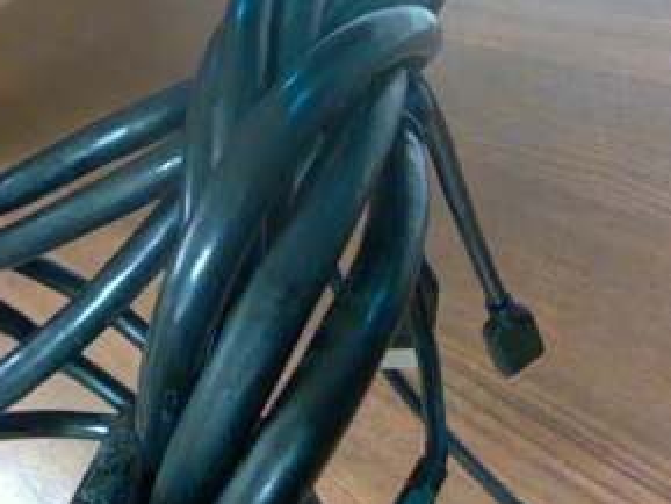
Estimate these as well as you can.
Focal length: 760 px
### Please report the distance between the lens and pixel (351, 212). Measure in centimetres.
8

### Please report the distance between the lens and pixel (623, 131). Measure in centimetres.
52

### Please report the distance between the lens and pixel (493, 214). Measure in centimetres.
51

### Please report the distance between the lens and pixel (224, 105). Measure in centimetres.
8

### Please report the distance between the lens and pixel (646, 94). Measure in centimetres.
53

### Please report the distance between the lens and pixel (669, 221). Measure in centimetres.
47

